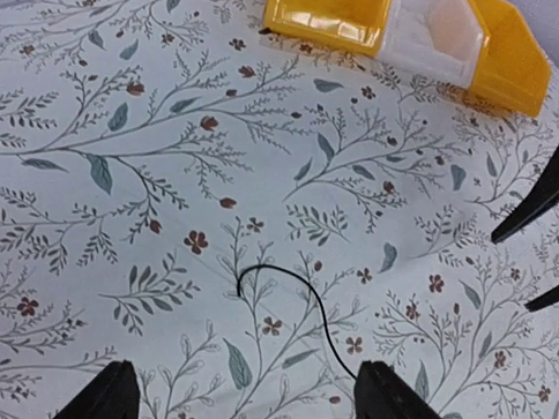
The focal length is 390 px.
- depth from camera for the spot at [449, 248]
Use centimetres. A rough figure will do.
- ~33 centimetres
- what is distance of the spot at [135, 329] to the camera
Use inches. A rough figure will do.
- ~9 inches
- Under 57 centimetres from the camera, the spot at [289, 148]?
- yes
